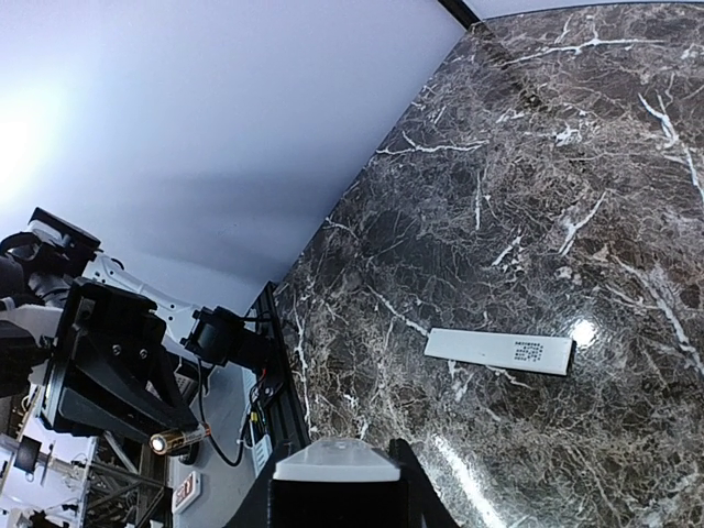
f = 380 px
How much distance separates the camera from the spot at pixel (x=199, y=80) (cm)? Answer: Estimated at 59.7 cm.
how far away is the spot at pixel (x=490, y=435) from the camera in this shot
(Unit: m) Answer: Maybe 0.261 m.
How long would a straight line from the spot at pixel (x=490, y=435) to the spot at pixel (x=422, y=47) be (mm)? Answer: Around 716 mm.
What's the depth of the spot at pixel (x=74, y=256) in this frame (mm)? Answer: Approximately 464 mm.
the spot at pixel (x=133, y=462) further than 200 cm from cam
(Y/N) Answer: Y.
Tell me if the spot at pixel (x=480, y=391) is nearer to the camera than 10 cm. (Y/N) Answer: N.
